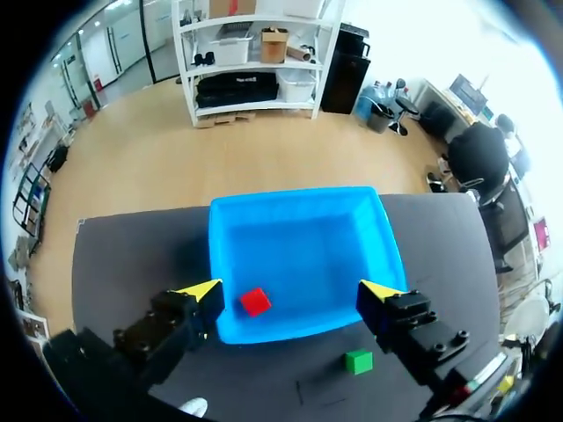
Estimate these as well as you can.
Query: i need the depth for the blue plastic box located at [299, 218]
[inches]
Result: 11.1 inches
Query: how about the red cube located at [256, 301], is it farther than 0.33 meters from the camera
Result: Nope
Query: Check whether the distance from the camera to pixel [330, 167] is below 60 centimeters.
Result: Nope
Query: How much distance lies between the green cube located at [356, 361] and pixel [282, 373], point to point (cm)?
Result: 10.3 centimeters
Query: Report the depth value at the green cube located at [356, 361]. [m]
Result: 0.178 meters
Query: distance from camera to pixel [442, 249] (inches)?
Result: 11.9 inches
